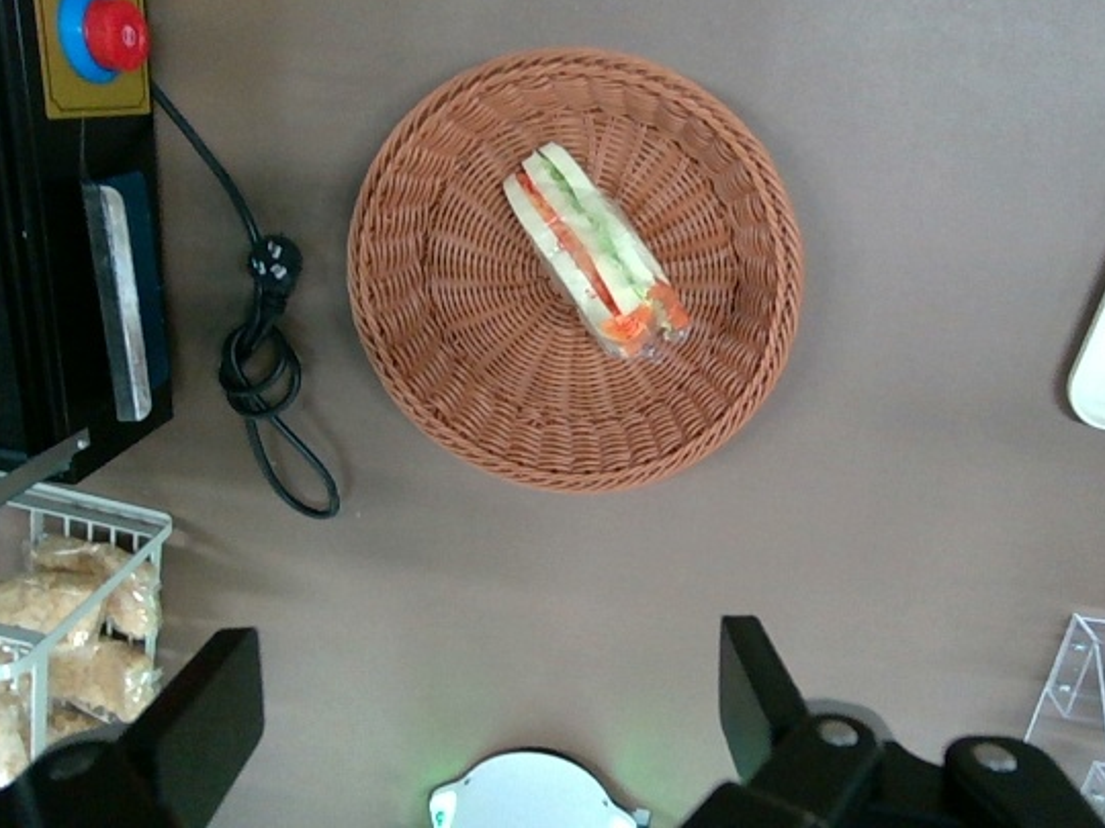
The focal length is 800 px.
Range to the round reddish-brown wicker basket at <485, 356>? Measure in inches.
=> Somewhere near 22.6 inches.
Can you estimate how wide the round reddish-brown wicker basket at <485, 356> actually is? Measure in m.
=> Something like 0.291 meters.
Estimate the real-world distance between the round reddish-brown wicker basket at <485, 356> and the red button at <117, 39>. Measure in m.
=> roughly 0.297 meters
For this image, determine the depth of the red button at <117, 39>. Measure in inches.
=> Roughly 18.3 inches.
